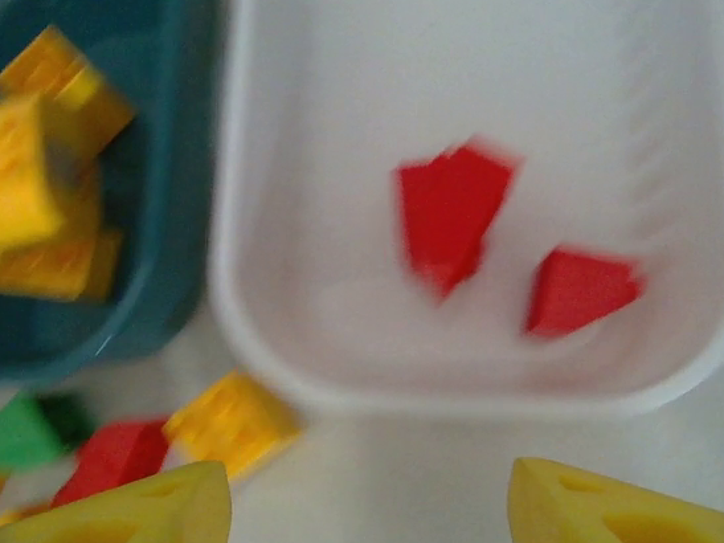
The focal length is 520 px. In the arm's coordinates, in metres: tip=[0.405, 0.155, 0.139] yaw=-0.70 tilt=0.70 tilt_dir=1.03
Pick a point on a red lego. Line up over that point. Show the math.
Red lego: pixel (581, 286)
Going straight down, the gripper lands at: (406, 447)
Gap right in the picture ≈ 0.065 m
Gap up in the picture ≈ 0.056 m
Picture right, in the arm's axes = (cos(yaw), sin(yaw)) = (cos(-0.70), sin(-0.70)) = (0.765, -0.644)
Picture up, in the arm's axes = (-sin(yaw), cos(yaw)) = (0.644, 0.765)
Move = gap right × picture right + gap up × picture up = 0.065 × (0.765, -0.644) + 0.056 × (0.644, 0.765) = (0.086, 0.001) m
Target = tip + move = (0.405, 0.155) + (0.086, 0.001) = (0.491, 0.156) m
Distance to move = √(0.086² + 0.001²) = 0.086 m
Already lined up (within 0.02 m)? 0.086 ≥ 0.02, so no
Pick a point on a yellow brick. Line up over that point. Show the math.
Yellow brick: pixel (52, 68)
Going straight down, the gripper lands at: (406, 447)
Gap right in the picture ≈ -0.147 m
Gap up in the picture ≈ 0.161 m
Picture right, in the arm's axes = (cos(yaw), sin(yaw)) = (cos(-0.70), sin(-0.70)) = (0.765, -0.644)
Picture up, in the arm's axes = (-sin(yaw), cos(yaw)) = (0.644, 0.765)
Move = gap right × picture right + gap up × picture up = -0.147 × (0.765, -0.644) + 0.161 × (0.644, 0.765) = (-0.009, 0.218) m
Target = tip + move = (0.405, 0.155) + (-0.009, 0.218) = (0.396, 0.373) m
Distance to move = √((-0.009)² + 0.218²) = 0.218 m
Already lined up (within 0.02 m)? 0.218 ≥ 0.02, so no
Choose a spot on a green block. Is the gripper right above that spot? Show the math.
Green block: pixel (37, 428)
Going straight down, the gripper lands at: (406, 447)
Gap right in the picture ≈ -0.146 m
Gap up in the picture ≈ 0.008 m
Picture right, in the arm's axes = (cos(yaw), sin(yaw)) = (cos(-0.70), sin(-0.70)) = (0.765, -0.644)
Picture up, in the arm's axes = (-sin(yaw), cos(yaw)) = (0.644, 0.765)
Move = gap right × picture right + gap up × picture up = -0.146 × (0.765, -0.644) + 0.008 × (0.644, 0.765) = (-0.107, 0.100) m
Target = tip + move = (0.405, 0.155) + (-0.107, 0.100) = (0.298, 0.255) m
Distance to move = √((-0.107)² + 0.100²) = 0.146 m
Lined up (within 0.02 m)? 0.146 ≥ 0.02, so no
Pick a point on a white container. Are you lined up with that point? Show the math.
White container: pixel (601, 74)
Going straight down, the gripper lands at: (406, 447)
Gap right in the picture ≈ 0.090 m
Gap up in the picture ≈ 0.157 m
Picture right, in the arm's axes = (cos(yaw), sin(yaw)) = (cos(-0.70), sin(-0.70)) = (0.765, -0.644)
Picture up, in the arm's axes = (-sin(yaw), cos(yaw)) = (0.644, 0.765)
Move = gap right × picture right + gap up × picture up = 0.090 × (0.765, -0.644) + 0.157 × (0.644, 0.765) = (0.170, 0.062) m
Target = tip + move = (0.405, 0.155) + (0.170, 0.062) = (0.575, 0.217) m
Distance to move = √(0.170² + 0.062²) = 0.181 m
Lined up (within 0.02 m)? 0.181 ≥ 0.02, so no
